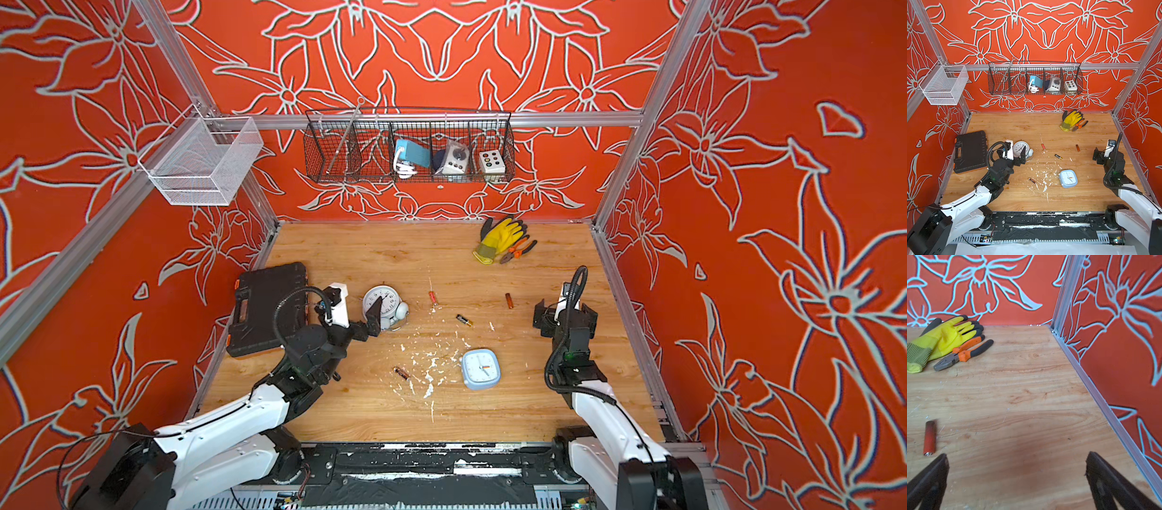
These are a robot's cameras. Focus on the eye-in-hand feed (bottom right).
The arm's lateral step to align the jaws with the orange battery seen at (x=929, y=438) is 13.9 cm left.
Looking down the gripper's axis, the fingertips are behind the orange battery seen at (x=929, y=438) by 9.5 cm.
